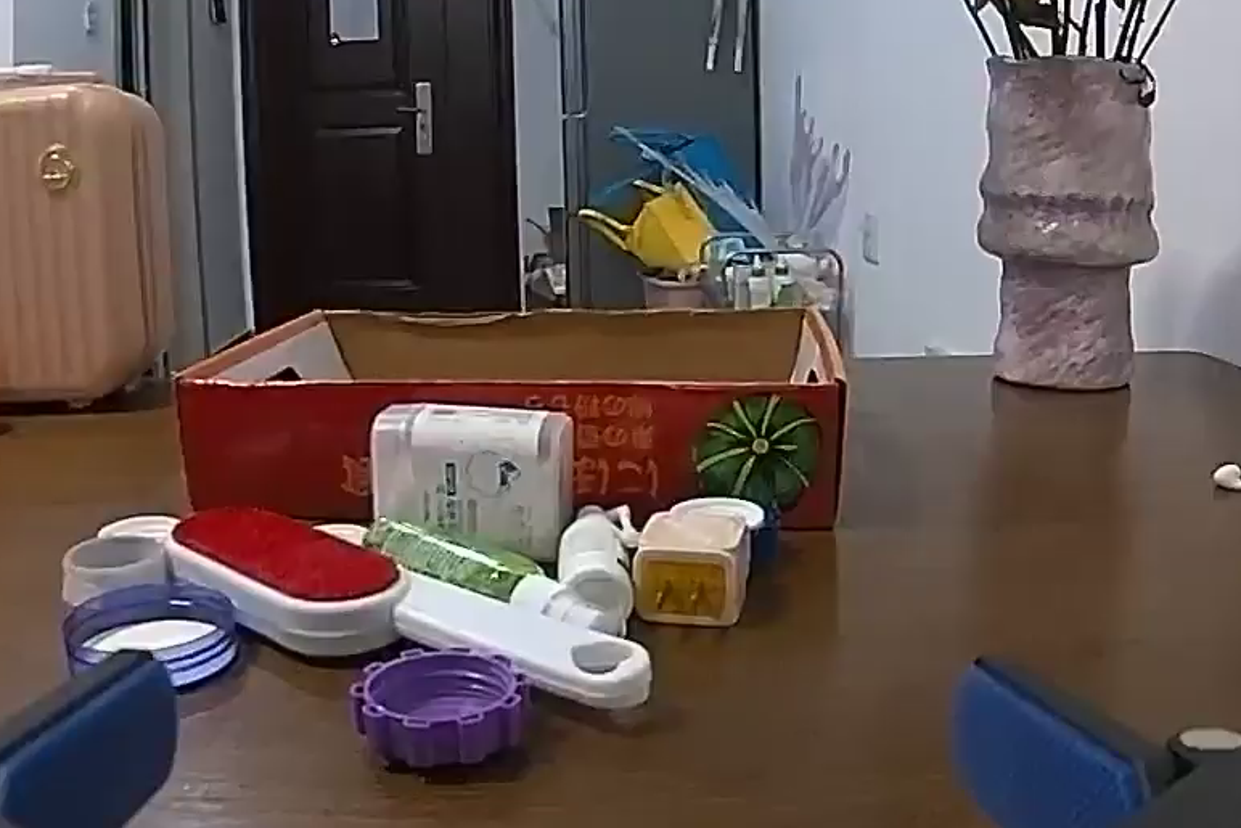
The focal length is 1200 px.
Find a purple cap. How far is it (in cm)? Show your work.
Pixel: (426, 705)
Opposite edges: (352, 709), (526, 709)
Apparent span = 526 - 352 = 174 px
Actual span: about 5.3 cm
Depth = focal length * actual span / apparent span = 1200 * 5.3 / 174 = 36.6 cm
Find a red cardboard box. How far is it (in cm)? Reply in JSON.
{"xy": [275, 414], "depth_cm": 56.9}
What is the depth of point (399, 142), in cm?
511.5
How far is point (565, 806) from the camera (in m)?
0.329
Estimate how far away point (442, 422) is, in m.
0.518
